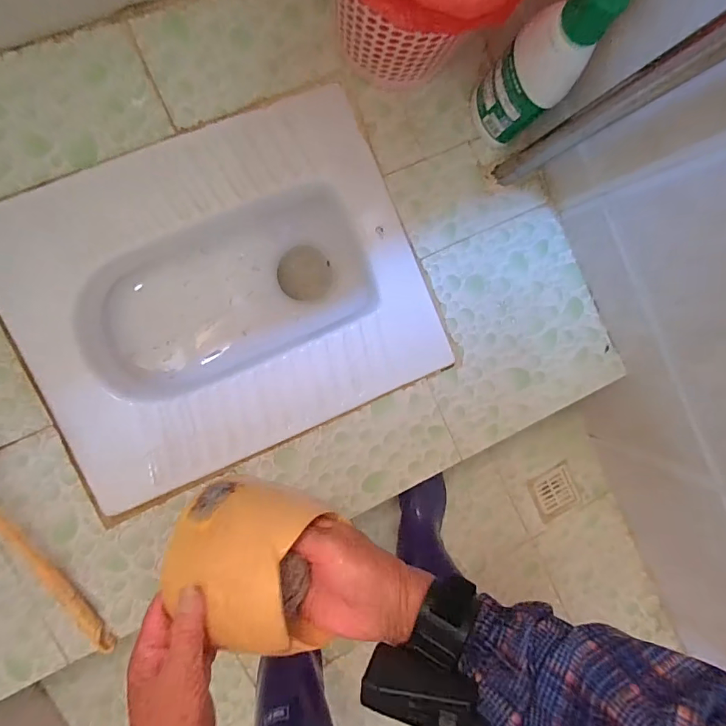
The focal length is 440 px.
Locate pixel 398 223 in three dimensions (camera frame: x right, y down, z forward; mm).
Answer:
(50, -197, 604)

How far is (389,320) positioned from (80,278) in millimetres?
411

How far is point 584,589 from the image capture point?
900 millimetres

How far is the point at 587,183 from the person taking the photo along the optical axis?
1.773ft

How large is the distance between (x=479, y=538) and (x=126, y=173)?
84.8cm

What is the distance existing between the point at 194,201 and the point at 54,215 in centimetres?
17.1

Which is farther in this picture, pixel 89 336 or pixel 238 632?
pixel 89 336

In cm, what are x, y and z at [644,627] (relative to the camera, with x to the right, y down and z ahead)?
(56.7, 53.2, 90.4)

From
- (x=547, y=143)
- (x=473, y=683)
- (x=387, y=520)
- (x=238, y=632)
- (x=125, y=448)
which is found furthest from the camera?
(x=387, y=520)

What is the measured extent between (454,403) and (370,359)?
0.461 ft

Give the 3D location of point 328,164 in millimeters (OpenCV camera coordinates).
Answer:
(-48, -278, 597)

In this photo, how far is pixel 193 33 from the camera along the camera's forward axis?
546mm

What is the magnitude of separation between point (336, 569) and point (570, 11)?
0.528 metres

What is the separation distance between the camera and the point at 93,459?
583mm

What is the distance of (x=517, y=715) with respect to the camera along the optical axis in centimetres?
26.8

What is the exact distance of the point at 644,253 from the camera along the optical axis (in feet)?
1.750

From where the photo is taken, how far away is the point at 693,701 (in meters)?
0.239

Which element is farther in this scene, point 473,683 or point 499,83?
point 499,83

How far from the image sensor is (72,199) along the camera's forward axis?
543 mm

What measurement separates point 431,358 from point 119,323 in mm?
450

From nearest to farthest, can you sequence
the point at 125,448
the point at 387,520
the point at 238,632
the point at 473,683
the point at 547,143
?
the point at 473,683 < the point at 238,632 < the point at 547,143 < the point at 125,448 < the point at 387,520

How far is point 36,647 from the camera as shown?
1.965ft

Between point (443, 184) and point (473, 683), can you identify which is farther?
point (443, 184)
